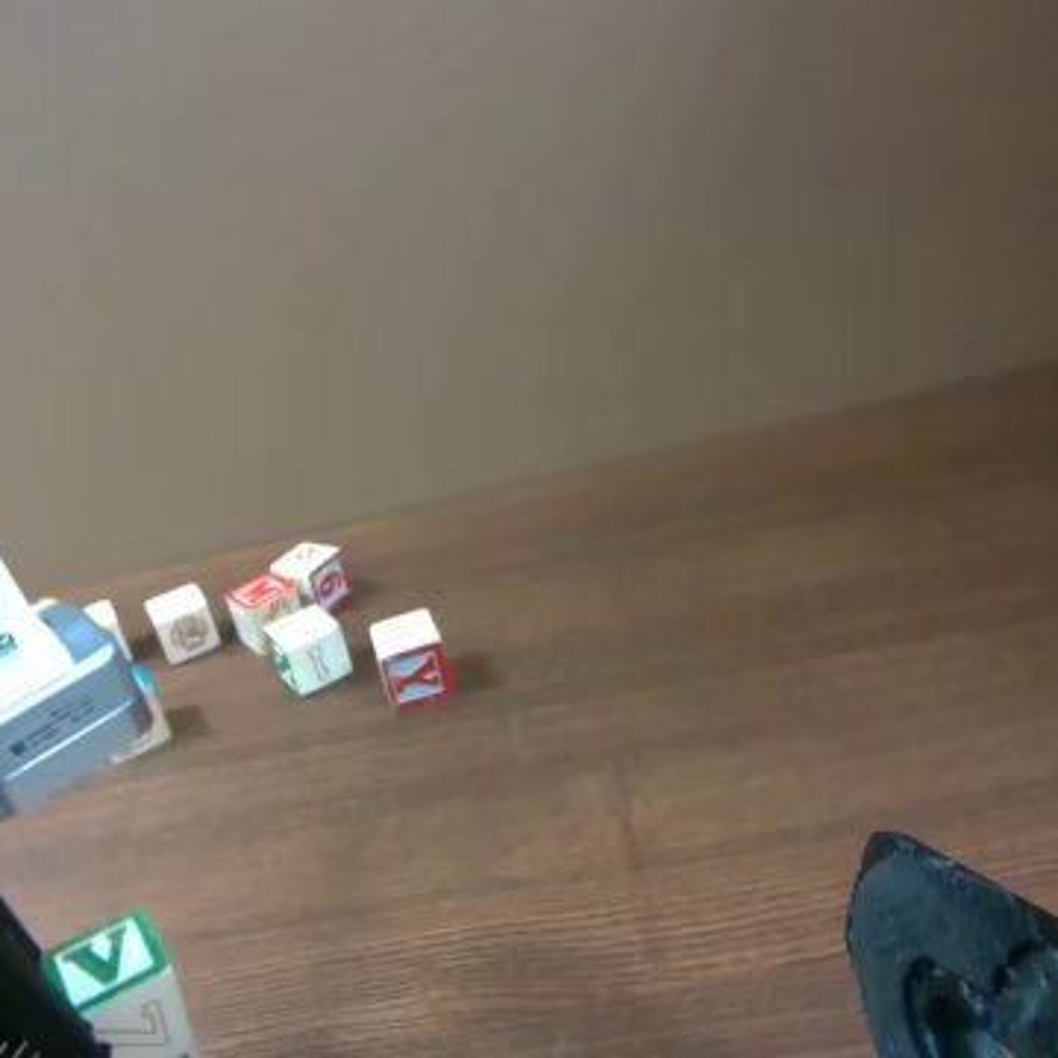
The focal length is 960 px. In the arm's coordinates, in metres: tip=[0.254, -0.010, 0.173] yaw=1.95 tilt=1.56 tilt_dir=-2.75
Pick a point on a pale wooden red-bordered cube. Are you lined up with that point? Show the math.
Pale wooden red-bordered cube: pixel (409, 648)
Where the gripper would land, going straight down: below the image
Offset right in the image ≈ -0.030 m
Offset up in the image ≈ 0.296 m
Image right, in the arm's axes = (cos(yaw), sin(yaw)) = (cos(1.95), sin(1.95)) = (-0.370, 0.929)
Image up, in the arm's axes = (-sin(yaw), cos(yaw)) = (-0.929, -0.370)
Move = offset right · image right + offset up · image up = -0.030 · (-0.370, 0.929) + 0.296 · (-0.929, -0.370) = (-0.264, -0.137) m
New position = tip + move = (0.254, -0.010) + (-0.264, -0.137) = (-0.010, -0.147) m
Distance to move = √((-0.264)² + (-0.137)²) = 0.297 m
Lined up (within 0.02 m)? 0.297 ≥ 0.02, so no
